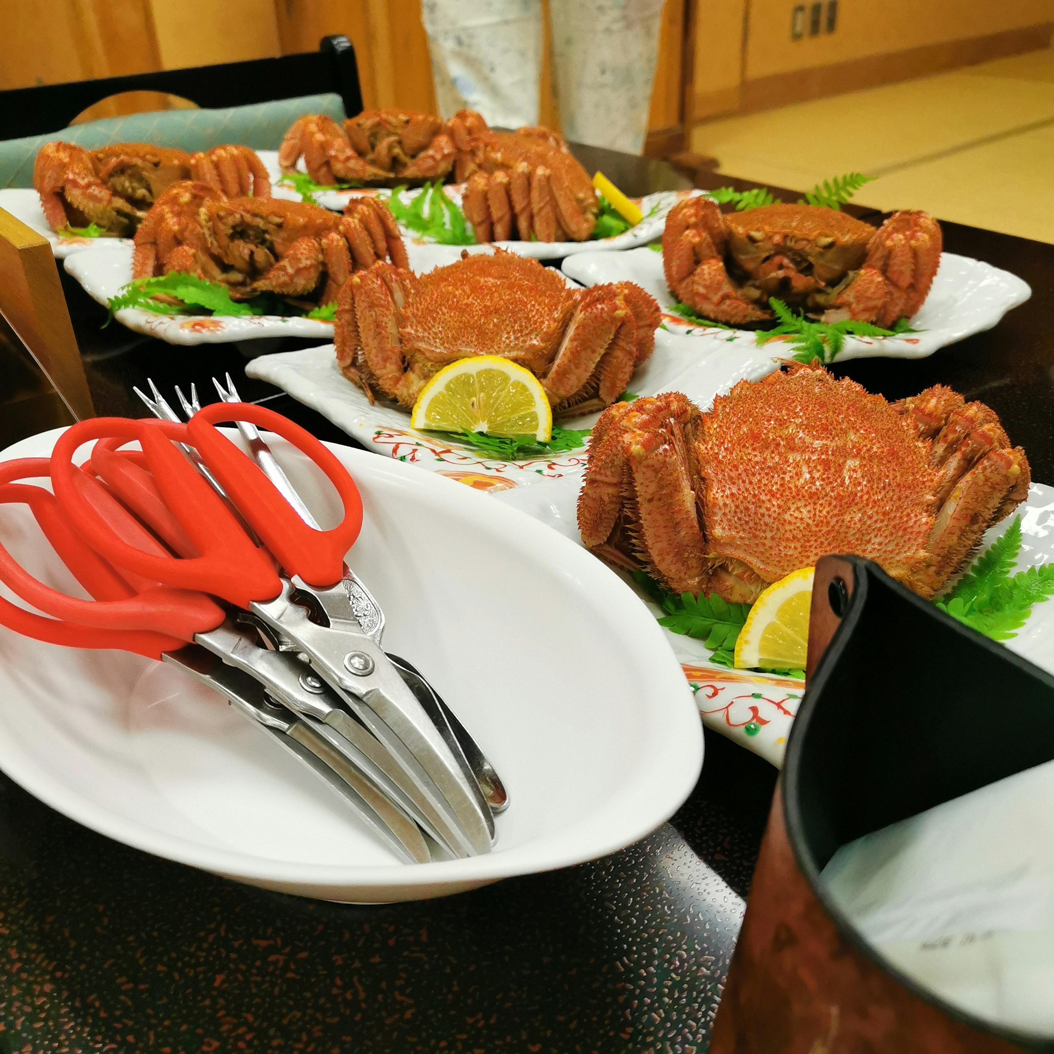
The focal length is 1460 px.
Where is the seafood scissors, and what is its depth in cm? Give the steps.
Location: (269, 587)
Endpoints: (114, 420), (490, 843)
Apparent span = √((490 - 114)² + (843 - 420)²) = 566 px
True span ≈ 18.0 cm
Depth = focal length · true span / apparent span = 1460 · 18.0 / 566 = 46.4 cm
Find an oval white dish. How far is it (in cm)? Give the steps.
Location: (934, 321)
Endpoints: (561, 267), (1022, 302)
Apparent span = √((1022 - 561)² + (302 - 267)²) = 462 px
True span ≈ 28.1 cm
Depth = focal length · true span / apparent span = 1460 · 28.1 / 462 = 88.8 cm
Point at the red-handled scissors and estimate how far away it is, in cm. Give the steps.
Location: (209, 510)
Endpoints: (53, 460), (352, 542)
Apparent span = √((352 - 53)² + (542 - 460)²) = 310 px
True span ≈ 10.2 cm
Depth = focal length · true span / apparent span = 1460 · 10.2 / 310 = 48.0 cm
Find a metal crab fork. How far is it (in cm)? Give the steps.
Location: (355, 591)
Endpoints: (150, 380), (507, 806)
Apparent span = √((507 - 150)² + (806 - 380)²) = 556 px
True span ≈ 17.5 cm
Depth = focal length · true span / apparent span = 1460 · 17.5 / 556 = 46.0 cm
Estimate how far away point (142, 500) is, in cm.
48.9
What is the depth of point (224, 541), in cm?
46.9
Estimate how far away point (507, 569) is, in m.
0.485
